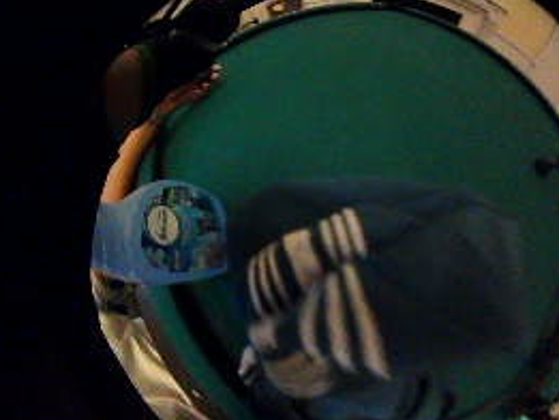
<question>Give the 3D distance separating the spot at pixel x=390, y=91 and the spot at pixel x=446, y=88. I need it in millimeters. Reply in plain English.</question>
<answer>Straight-line distance, the spot at pixel x=390, y=91 to the spot at pixel x=446, y=88: 128 mm.</answer>
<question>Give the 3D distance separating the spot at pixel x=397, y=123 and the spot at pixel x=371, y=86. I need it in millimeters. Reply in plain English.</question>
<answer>Straight-line distance, the spot at pixel x=397, y=123 to the spot at pixel x=371, y=86: 95 mm.</answer>
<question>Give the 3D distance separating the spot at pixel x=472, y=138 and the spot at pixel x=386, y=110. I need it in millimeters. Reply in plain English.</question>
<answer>Straight-line distance, the spot at pixel x=472, y=138 to the spot at pixel x=386, y=110: 138 mm.</answer>
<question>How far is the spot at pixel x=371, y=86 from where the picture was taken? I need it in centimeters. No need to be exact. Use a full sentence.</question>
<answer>The camera sees the spot at pixel x=371, y=86 at a depth of 21 cm.</answer>
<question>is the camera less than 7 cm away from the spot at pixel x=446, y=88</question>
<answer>no</answer>
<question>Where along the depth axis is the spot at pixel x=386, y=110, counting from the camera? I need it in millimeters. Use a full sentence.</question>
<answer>The distance from the camera to the spot at pixel x=386, y=110 is 188 mm.</answer>
